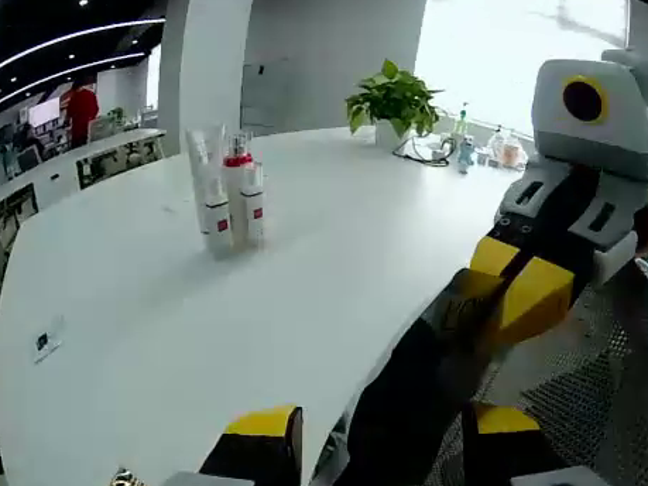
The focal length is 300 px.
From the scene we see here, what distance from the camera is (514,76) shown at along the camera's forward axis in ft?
5.566

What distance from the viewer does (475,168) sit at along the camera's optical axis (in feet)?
3.297

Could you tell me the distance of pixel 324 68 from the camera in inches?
104.37

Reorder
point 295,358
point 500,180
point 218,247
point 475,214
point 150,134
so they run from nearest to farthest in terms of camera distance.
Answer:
point 295,358 < point 218,247 < point 475,214 < point 500,180 < point 150,134

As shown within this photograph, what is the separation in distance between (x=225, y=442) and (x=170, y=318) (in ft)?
0.889

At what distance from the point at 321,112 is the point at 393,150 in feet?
6.559

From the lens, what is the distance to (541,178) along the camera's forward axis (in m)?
0.132

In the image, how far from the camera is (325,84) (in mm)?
2699

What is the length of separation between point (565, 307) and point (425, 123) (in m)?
1.204

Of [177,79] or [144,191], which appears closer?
[144,191]

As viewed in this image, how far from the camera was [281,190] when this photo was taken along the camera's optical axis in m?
0.660

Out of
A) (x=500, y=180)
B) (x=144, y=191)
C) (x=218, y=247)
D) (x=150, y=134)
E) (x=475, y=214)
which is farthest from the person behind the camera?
(x=150, y=134)

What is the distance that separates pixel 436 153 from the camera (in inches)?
41.43

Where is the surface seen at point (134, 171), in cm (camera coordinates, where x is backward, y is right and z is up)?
(-88.9, -68.4, 26.4)

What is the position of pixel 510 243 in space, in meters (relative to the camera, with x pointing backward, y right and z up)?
(-0.115, 0.082, 0.001)

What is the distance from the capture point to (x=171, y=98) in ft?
7.555

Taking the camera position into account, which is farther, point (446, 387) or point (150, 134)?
point (150, 134)

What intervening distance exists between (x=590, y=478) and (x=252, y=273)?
1.256 ft

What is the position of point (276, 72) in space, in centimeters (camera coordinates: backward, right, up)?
(-300.4, -62.5, 194.1)

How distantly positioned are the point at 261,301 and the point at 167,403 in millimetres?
159

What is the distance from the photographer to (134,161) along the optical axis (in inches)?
137.84

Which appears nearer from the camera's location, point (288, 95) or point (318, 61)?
point (318, 61)

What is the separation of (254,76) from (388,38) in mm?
1738
